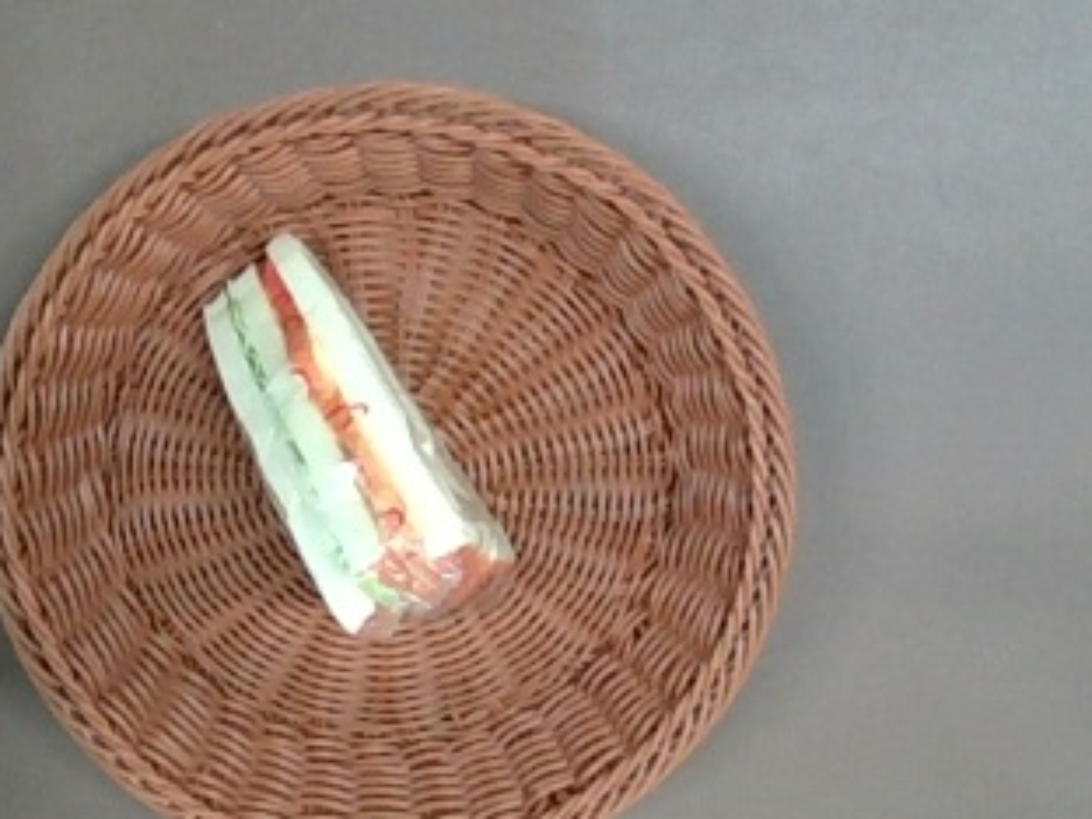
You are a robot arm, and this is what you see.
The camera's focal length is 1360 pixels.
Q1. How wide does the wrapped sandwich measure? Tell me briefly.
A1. Somewhere near 5.9 centimeters.

